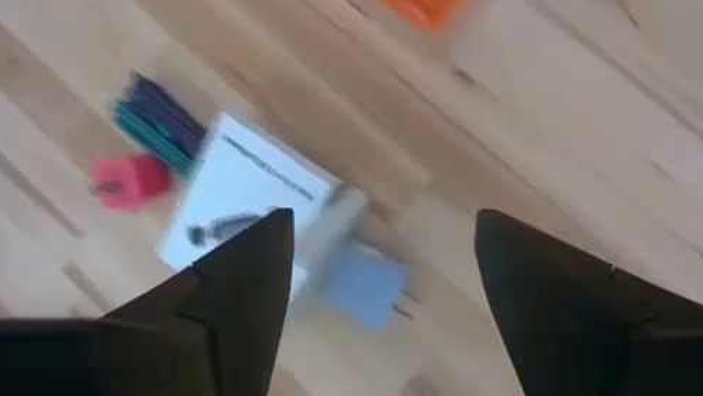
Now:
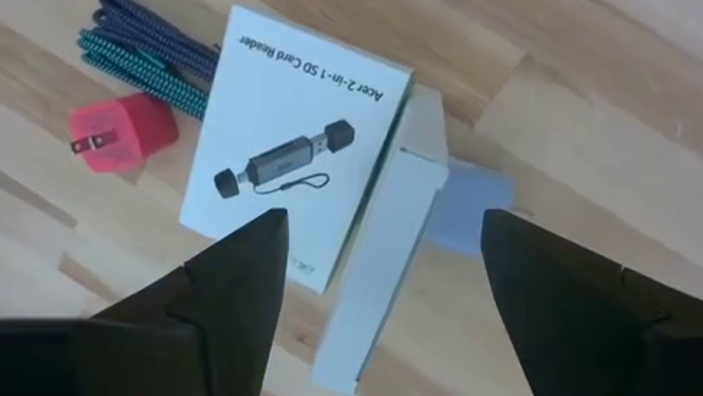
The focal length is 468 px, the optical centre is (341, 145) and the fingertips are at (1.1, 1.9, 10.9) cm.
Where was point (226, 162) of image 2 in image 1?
[198, 219]
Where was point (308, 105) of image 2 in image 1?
[261, 193]
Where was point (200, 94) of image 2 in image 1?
[189, 161]
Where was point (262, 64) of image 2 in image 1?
[235, 157]
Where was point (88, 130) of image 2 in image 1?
[104, 175]
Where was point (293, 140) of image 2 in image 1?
[248, 215]
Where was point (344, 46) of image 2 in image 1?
[293, 158]
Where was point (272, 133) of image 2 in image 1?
[234, 204]
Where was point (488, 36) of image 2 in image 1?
[408, 161]
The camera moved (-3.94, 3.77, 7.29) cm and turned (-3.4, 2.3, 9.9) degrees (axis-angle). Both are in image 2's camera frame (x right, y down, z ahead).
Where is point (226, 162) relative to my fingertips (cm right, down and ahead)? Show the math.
Same point in image 1: (198, 219)
Lens distortion: small
Corrected for the turn = (198, 219) rotated by (3.4, -2.3, -9.9) degrees = (191, 217)
Parallax in y = 217 − 162 = 55 px
Pixels from centre = 217 − 145 = 72 px
Depth = (focal length × move down − pixels from centre × move ahead) / parallax = (468 × 3.77 − 72 × 7.29) / 55 = (1764.36 − 524.88) / 55 = 1239.48 / 55 = 22.5 cm
Right of the camera = (x − centre x) × depth / focal length = (226 − 341) × 22.5 / 468 = -5.5 cm
Down from the camera = (y − centre y) × depth / focal length = (162 − 145) × 22.5 / 468 = 0.8 cm
From the fingertips = (right, down, depth) − fingertips = (-5.5, 0.8, 22.5) − (1.1, 1.9, 10.9) = (-6.6, -1.1, 11.6) cm
Would the fingertips close on that exact spot? no
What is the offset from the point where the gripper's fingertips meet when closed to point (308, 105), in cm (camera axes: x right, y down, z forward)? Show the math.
Same point in image 1: (261, 193)
Lens distortion: small
Corrected for the turn = (261, 193) rotated by (3.4, -2.3, -9.9) degrees = (249, 180)
Parallax in y = 180 − 105 = 75 px
Pixels from centre = 180 − 145 = 35 px
Depth = (focal length × move down − pixels from centre × move ahead) / parallax = (468 × 3.77 − 35 × 7.29) / 75 = (1764.36 − 255.15) / 75 = 1509.21 / 75 = 20.1 cm
Right of the camera = (x − centre x) × depth / focal length = (308 − 341) × 20.1 / 468 = -1.4 cm
Down from the camera = (y − centre y) × depth / focal length = (105 − 145) × 20.1 / 468 = -1.7 cm
From the fingertips = (right, down, depth) − fingertips = (-1.4, -1.7, 20.1) − (1.1, 1.9, 10.9) = (-2.5, -3.6, 9.2) cm
Would the fingertips close on that exact spot? no
